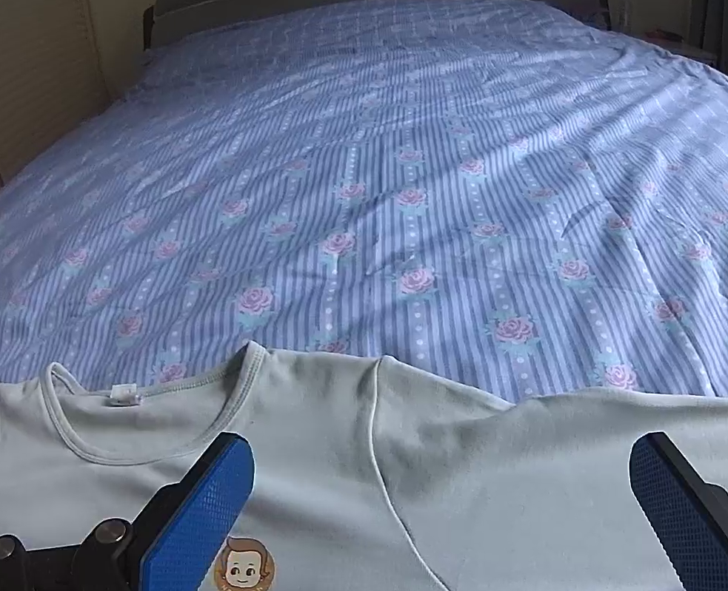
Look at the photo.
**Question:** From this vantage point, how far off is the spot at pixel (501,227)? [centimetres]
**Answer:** about 30.7 cm

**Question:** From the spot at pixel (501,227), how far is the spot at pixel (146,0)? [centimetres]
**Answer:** about 225.3 cm

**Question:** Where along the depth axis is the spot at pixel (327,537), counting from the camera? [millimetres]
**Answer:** about 178 mm

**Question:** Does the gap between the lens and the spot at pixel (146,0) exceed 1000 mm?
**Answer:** yes

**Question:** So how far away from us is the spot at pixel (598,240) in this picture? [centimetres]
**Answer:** about 29.5 cm

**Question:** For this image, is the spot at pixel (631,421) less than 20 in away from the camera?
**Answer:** yes

